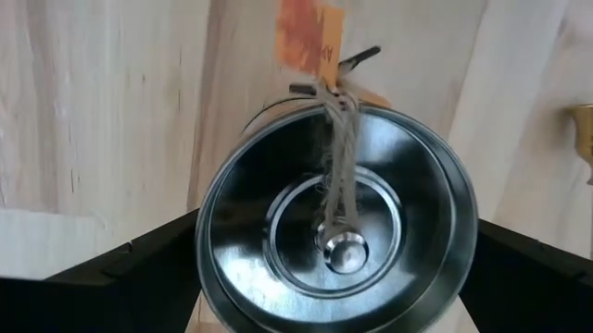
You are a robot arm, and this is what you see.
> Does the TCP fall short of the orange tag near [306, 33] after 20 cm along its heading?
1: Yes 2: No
2
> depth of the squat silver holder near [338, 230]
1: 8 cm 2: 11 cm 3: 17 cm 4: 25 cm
1
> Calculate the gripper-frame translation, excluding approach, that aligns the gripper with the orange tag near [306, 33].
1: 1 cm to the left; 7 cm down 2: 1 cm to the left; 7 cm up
2
